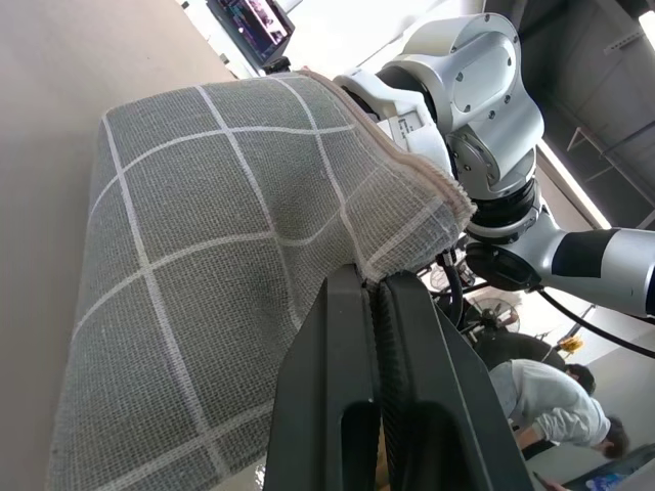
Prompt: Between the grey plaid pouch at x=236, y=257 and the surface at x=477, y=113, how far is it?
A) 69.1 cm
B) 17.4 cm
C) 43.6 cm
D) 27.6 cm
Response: B

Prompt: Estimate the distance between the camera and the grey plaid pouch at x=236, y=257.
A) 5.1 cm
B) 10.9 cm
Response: B

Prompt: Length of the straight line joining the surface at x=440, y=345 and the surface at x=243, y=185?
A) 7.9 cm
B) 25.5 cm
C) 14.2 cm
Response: A

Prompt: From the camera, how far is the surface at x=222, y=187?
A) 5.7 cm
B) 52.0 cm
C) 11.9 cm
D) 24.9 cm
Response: C

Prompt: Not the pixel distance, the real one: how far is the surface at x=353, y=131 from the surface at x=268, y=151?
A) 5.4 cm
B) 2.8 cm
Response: B

